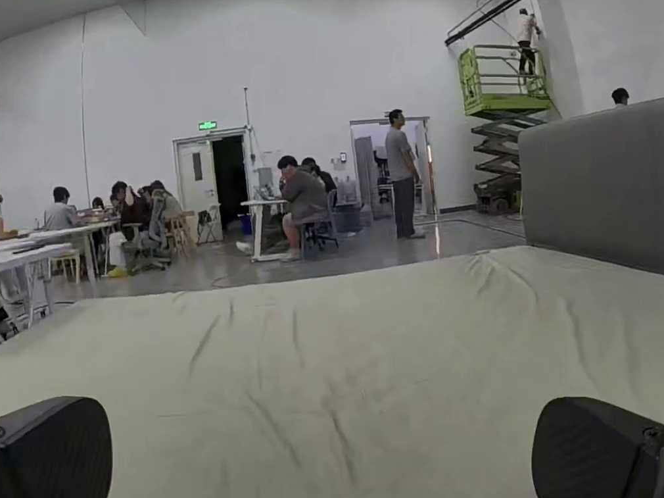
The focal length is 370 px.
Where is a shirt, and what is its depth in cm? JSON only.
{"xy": [398, 143], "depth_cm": 509.2}
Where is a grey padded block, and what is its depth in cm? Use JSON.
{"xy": [626, 174], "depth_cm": 90.0}
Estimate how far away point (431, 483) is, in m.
0.352
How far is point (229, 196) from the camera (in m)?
7.214
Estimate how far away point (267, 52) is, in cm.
701.9
